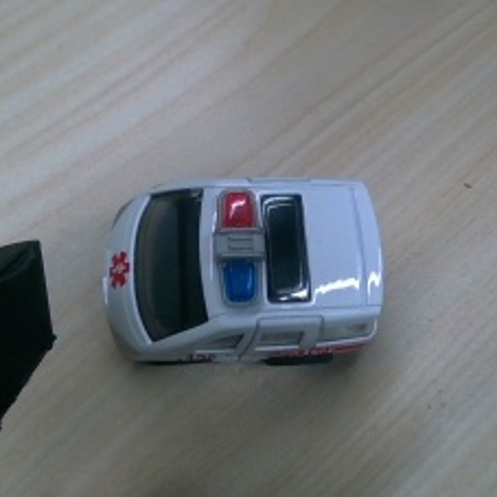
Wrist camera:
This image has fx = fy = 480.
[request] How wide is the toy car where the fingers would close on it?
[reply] 4.0 centimetres.
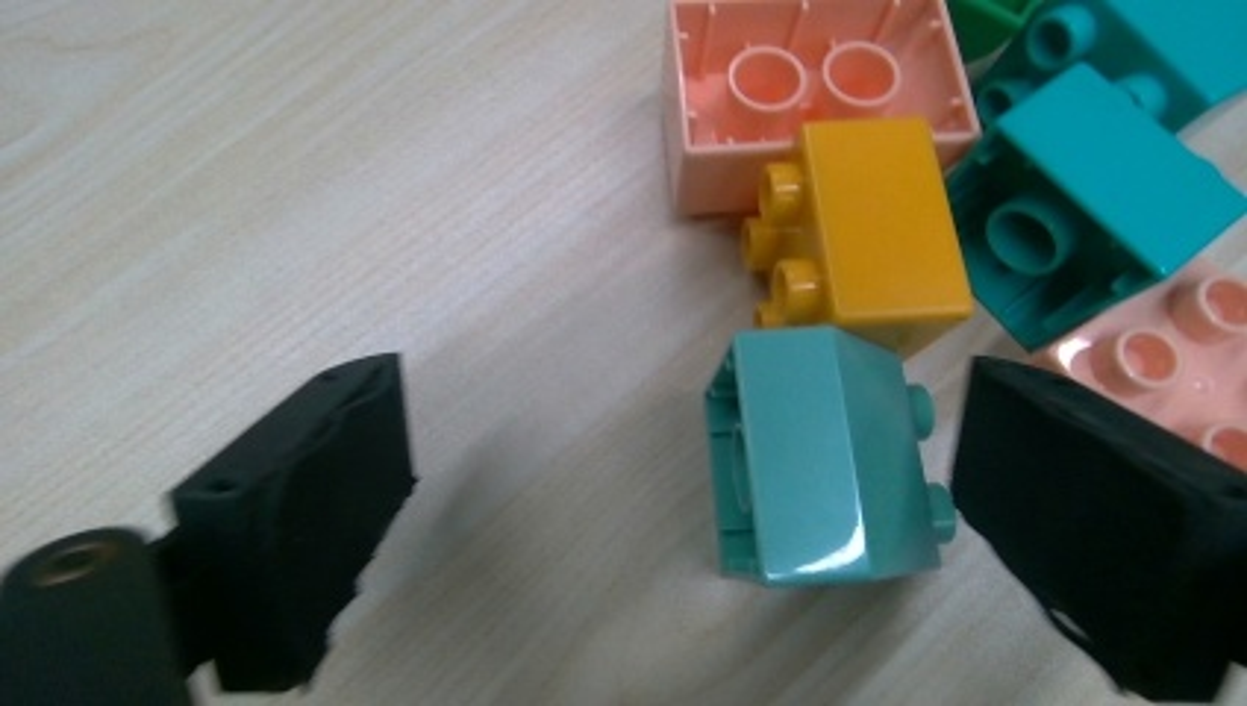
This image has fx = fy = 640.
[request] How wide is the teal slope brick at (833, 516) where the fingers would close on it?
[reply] 2.9 centimetres.
